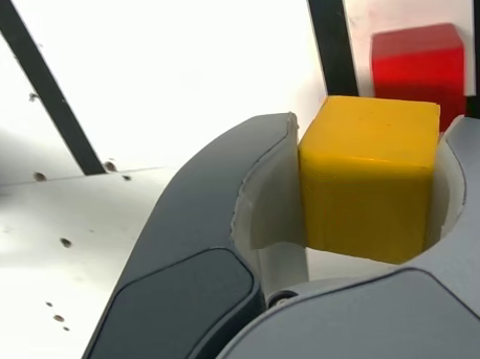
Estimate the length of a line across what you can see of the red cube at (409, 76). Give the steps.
Actual span ≈ 3.9 cm
Opposite edges: (372, 76), (464, 76)
Span in the image = 464 - 372 = 92 px
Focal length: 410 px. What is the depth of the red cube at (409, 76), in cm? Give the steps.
Distance = focal length · actual span / span in the image = 410 · 3.9 / 92 = 17.4 cm
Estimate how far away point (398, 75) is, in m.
0.181
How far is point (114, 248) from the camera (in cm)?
33.7
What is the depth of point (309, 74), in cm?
23.1
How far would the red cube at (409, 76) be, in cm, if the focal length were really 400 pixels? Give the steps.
Distance = focal length · actual span / span in the image = 400 · 3.9 / 92 = 17.0 cm
